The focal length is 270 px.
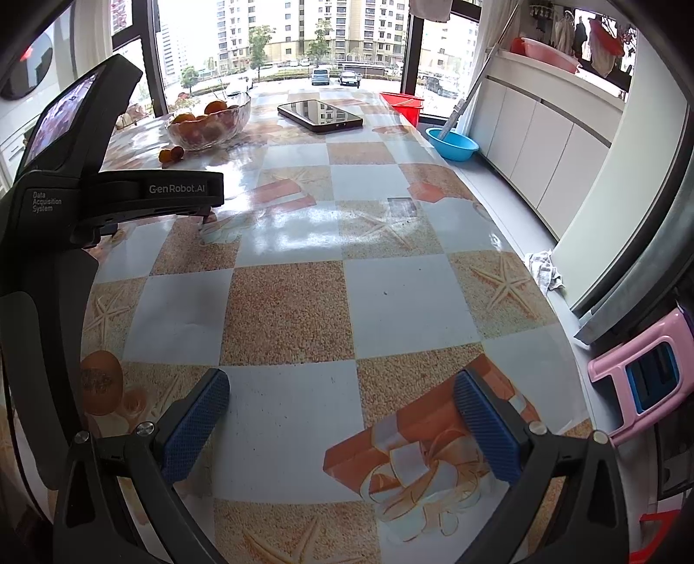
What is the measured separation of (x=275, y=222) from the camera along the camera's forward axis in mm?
180

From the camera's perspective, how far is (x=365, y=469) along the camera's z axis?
90 millimetres

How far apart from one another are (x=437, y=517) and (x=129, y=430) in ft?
0.485

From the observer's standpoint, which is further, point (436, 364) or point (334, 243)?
point (334, 243)

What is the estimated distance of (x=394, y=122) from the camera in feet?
1.058

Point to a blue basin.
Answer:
(453, 145)

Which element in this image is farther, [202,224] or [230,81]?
[230,81]

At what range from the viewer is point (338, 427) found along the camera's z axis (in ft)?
0.336

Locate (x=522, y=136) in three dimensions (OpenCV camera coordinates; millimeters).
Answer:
(1007, -888, 1023)

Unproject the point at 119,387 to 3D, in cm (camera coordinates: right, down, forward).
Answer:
(-12.2, 5.0, 10.3)

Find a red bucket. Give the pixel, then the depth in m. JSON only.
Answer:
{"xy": [403, 103], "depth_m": 1.245}

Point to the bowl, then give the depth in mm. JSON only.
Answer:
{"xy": [243, 116], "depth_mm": 270}

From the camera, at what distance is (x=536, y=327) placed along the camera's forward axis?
12.7 centimetres

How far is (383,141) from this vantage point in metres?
0.275

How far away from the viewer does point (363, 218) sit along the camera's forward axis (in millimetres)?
183

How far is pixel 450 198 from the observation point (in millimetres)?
201

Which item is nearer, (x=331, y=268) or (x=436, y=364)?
(x=436, y=364)

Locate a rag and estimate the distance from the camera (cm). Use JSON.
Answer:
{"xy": [544, 269], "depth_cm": 90.3}

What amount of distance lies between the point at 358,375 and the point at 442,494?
0.066 m

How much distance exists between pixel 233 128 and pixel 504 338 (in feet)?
1.168

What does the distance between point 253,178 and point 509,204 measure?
1.480 metres

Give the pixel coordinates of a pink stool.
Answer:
[641,382]
